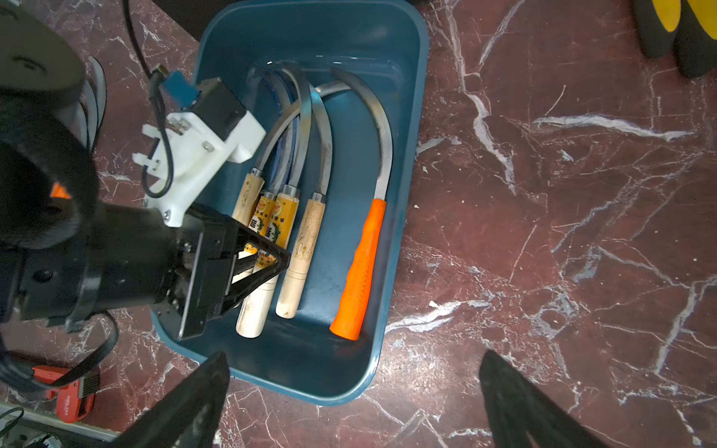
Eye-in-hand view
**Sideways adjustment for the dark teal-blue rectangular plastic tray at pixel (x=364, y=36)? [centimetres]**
1.1 right

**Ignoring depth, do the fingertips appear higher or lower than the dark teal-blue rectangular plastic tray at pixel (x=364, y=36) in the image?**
lower

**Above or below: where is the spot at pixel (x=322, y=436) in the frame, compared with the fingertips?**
below

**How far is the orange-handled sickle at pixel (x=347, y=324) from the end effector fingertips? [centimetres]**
18.3

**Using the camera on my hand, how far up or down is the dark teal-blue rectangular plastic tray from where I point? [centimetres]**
13.3 up

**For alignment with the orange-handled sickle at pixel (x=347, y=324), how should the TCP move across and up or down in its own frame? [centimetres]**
0.7 left, then 12.5 down

